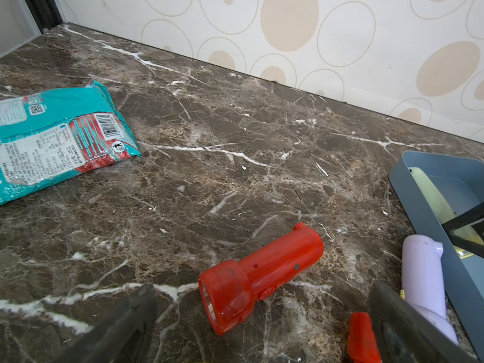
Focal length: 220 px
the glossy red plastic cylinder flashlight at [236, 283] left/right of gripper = Left.
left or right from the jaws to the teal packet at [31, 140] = Left.
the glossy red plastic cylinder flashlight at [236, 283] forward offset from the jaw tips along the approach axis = 5.1 cm.
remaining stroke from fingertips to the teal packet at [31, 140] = 14.2 cm.
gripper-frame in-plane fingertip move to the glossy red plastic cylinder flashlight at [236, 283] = 2.0 cm to the left; 5.9 cm down.
